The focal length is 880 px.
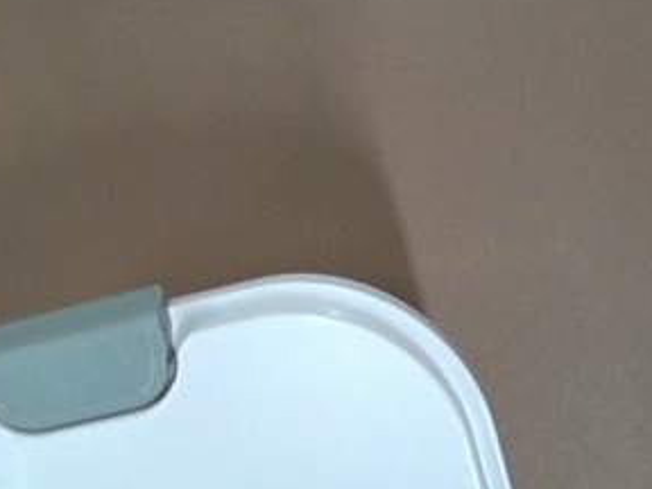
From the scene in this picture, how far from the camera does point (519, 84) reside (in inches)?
15.46

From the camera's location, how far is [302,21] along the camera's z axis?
397 millimetres

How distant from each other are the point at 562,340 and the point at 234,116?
0.183 meters

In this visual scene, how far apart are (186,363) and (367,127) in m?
0.175

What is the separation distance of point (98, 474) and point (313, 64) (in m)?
0.210

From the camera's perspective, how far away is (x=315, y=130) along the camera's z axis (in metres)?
0.404

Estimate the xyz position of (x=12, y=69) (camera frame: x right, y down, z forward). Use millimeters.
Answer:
(-149, -84, 413)

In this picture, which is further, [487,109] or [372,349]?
[487,109]

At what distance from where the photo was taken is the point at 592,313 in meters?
0.404

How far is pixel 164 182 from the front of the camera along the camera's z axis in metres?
0.413

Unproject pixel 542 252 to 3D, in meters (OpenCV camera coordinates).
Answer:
(0.098, 0.004, 0.402)

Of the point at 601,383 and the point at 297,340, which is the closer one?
the point at 297,340

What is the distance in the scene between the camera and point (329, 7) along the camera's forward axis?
396mm

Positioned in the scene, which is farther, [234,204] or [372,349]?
[234,204]

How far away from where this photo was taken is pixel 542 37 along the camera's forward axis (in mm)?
389

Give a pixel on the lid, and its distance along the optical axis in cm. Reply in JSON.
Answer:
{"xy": [254, 469], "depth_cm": 26.7}

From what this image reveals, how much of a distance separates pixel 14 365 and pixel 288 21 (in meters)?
0.208

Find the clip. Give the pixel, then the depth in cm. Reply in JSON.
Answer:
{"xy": [75, 358], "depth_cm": 26.1}

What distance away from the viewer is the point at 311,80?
0.401 m
